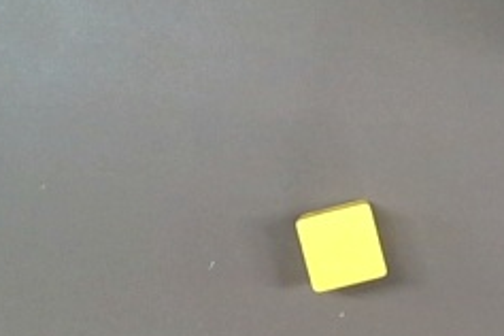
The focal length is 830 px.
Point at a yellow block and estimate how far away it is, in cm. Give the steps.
Position in the image: (341, 247)
Opposite edges: (331, 209), (350, 283)
Size in the image = sqrt((350 - 331)^2 + (283 - 209)^2) = 76 px
Actual size ≈ 5.0 cm
Depth = focal length * actual size / size in the image = 830 * 5.0 / 76 = 54.6 cm
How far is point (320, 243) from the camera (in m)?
0.535
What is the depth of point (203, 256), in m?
0.585
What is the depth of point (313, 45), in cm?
57.0
